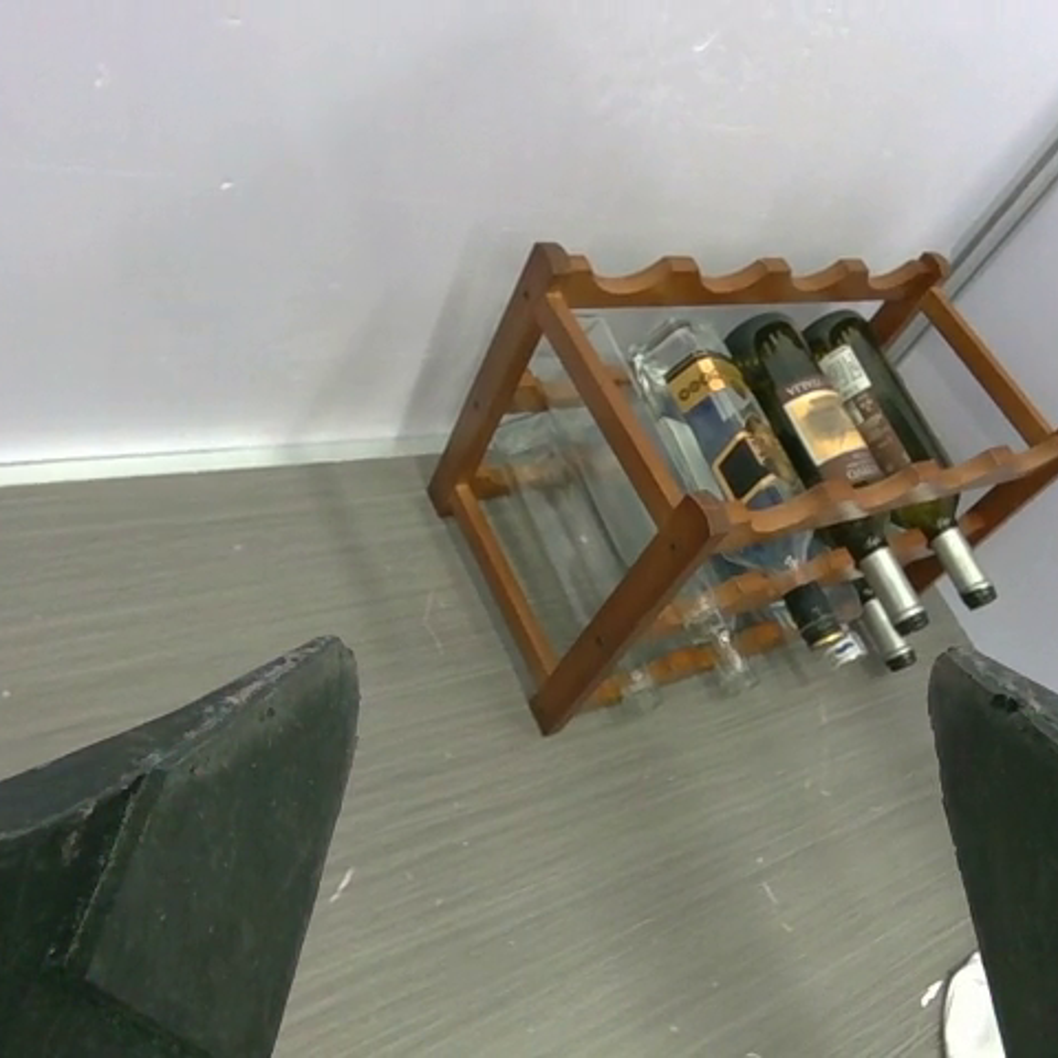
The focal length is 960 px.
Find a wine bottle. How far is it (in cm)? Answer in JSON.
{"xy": [697, 397], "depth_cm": 72.9}
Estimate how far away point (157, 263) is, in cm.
58.7
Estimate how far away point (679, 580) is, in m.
0.563
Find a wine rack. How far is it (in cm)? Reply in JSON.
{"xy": [704, 527], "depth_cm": 53.4}
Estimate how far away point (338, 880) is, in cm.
58.9
